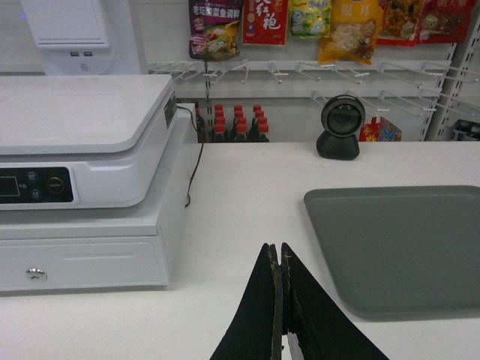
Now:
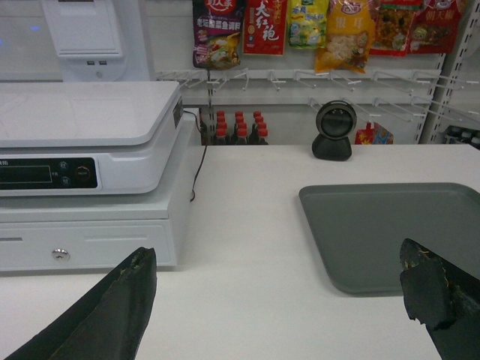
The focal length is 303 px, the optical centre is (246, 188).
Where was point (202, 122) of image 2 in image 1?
[200, 116]
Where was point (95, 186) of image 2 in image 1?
[71, 199]
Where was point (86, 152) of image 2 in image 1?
[60, 161]
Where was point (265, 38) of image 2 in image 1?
[266, 27]
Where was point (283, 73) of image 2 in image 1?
[284, 65]
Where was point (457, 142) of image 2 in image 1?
[466, 137]
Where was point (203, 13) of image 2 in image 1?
[200, 0]
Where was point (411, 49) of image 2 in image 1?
[420, 39]
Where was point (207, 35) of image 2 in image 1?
[204, 24]
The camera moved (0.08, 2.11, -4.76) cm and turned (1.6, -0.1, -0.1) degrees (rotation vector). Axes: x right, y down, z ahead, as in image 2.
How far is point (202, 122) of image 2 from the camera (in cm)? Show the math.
Same point in image 1: (200, 116)
Lens distortion: small
With the camera's turn undone = (200, 116) rotated by (-1.6, 0.1, 0.1) degrees = (201, 125)
Parallax in y = 125 - 122 = 3 px, too small to triangulate
Depth ≈ 117.2 cm
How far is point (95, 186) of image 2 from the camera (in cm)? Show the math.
Same point in image 1: (71, 199)
Lens distortion: small
With the camera's turn undone = (71, 199) rotated by (-1.6, 0.1, 0.1) degrees = (71, 207)
Parallax in x = 71 - 95 = -24 px
Pixels from centre = 71 - 246 = -175 px
Depth = (focal length × move right - pixels from centre × move ahead) / parallax = (303 × 0.08 - (-175) × (-4.76)) / (-24) = (24.24 - 833) / (-24) = -808.76 / (-24) = 33.7 cm
